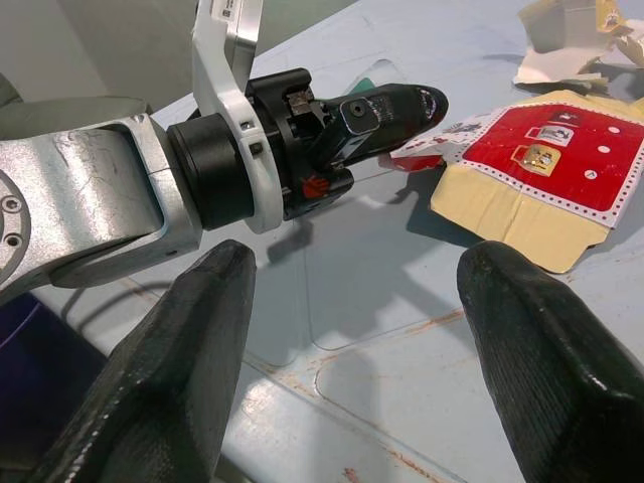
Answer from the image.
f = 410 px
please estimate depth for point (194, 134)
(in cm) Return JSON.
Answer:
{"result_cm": 15.8}
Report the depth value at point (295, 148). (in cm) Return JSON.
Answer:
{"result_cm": 16.2}
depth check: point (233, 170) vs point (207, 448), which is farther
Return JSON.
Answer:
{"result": "point (233, 170)"}
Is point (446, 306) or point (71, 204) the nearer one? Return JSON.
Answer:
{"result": "point (71, 204)"}
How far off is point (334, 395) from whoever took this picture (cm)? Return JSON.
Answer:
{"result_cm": 14.9}
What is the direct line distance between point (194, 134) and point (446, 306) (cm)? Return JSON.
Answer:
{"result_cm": 12.4}
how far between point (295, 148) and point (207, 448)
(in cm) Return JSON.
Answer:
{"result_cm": 11.8}
